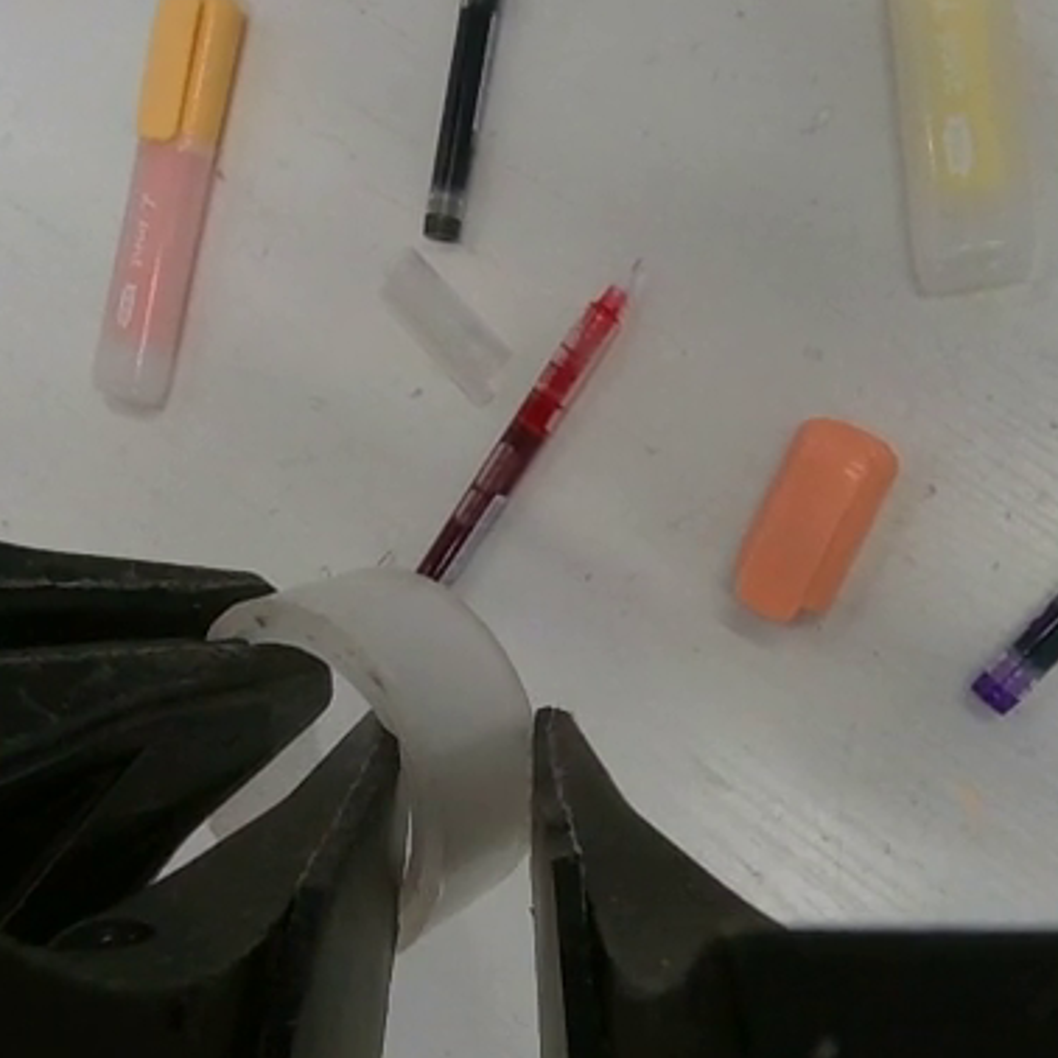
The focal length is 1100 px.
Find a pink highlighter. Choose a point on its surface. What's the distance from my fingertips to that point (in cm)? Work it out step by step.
Where the fingertips would meet: at (472, 737), depth ≈ 14.9 cm
Pink highlighter: at (197, 32), depth ≈ 30.3 cm
Ahead = object depth - fingertip depth = 30.3 - 14.9 = 15.4 cm
Right of the fingertips ≈ -8.4 cm
Down from the fingertips ≈ -17.9 cm
Straight-line distance = √(ahead² + right² + down²) = √(15.4² + (-8.4)² + (-17.9)²) = 25.1 cm
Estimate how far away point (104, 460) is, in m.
0.337
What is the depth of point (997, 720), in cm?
23.7
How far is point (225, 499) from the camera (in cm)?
31.8
